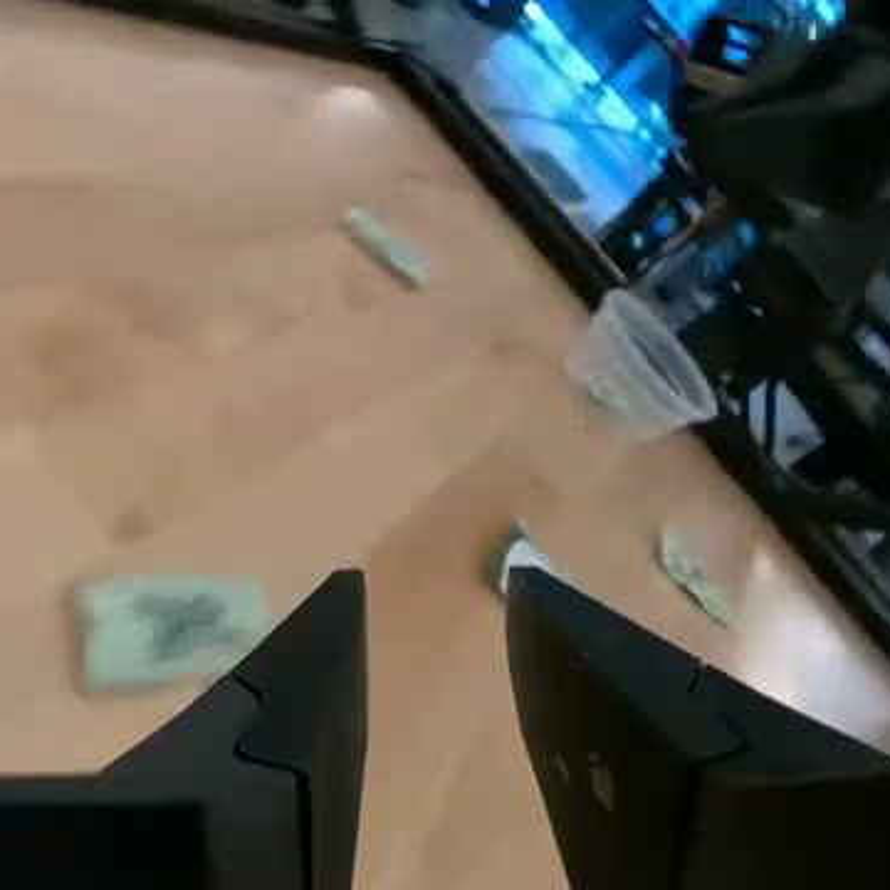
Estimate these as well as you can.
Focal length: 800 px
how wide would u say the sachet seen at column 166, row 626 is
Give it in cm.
3.2
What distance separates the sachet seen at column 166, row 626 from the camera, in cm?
22.7
